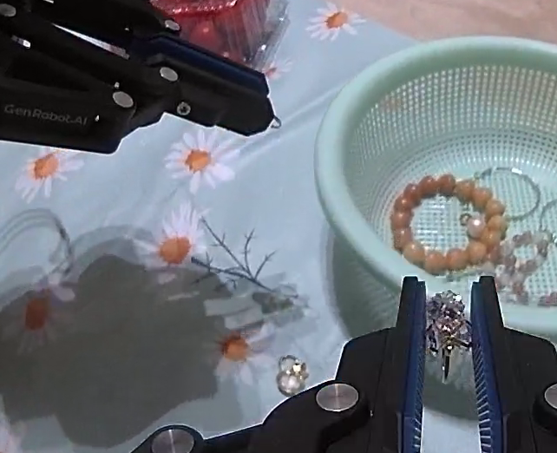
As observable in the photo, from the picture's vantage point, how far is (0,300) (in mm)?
320

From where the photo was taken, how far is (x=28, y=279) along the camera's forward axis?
326mm

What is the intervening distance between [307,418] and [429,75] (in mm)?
275

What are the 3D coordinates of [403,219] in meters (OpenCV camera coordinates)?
(0.074, -0.004, 0.311)

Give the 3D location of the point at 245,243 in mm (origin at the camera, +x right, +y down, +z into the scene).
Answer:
(-20, 10, 323)

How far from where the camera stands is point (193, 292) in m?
0.306

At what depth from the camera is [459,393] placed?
0.797 ft

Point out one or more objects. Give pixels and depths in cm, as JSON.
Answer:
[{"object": "crystal earring", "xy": [448, 329], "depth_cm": 11.4}]

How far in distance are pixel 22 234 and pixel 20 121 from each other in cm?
24.6

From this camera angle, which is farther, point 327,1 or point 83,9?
point 327,1

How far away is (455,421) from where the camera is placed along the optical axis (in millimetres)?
235

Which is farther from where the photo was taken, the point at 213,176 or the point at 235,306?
the point at 213,176

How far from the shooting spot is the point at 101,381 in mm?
273

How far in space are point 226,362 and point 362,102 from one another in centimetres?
15.6

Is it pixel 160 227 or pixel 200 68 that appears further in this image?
pixel 160 227

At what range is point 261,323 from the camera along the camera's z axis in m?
0.288

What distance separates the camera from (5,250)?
34.8 cm

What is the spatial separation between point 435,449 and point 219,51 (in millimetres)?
343
